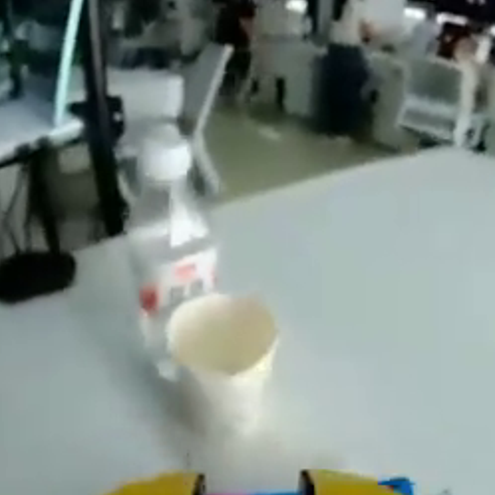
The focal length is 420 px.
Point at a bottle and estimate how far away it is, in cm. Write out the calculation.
Pixel: (167, 225)
Edge pixels: (132, 255), (213, 243)
Span in the image = sqrt((213 - 132)^2 + (255 - 243)^2) = 82 px
Actual span ≈ 5.1 cm
Distance = focal length * actual span / span in the image = 420 * 5.1 / 82 = 26.1 cm
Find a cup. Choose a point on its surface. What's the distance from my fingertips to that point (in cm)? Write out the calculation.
Where the fingertips would meet: at (273, 455), depth ≈ 12.8 cm
Cup: at (221, 334), depth ≈ 25.8 cm
Ahead = object depth - fingertip depth = 25.8 - 12.8 = 13.0 cm
Right of the fingertips ≈ -2.2 cm
Down from the fingertips ≈ -2.4 cm
Straight-line distance = sqrt(ahead^2 + right^2 + down^2) = sqrt(13.0^2 + (-2.2)^2 + (-2.4)^2) = 13.4 cm
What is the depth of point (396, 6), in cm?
292.2
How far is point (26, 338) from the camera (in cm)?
34.8
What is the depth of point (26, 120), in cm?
42.7
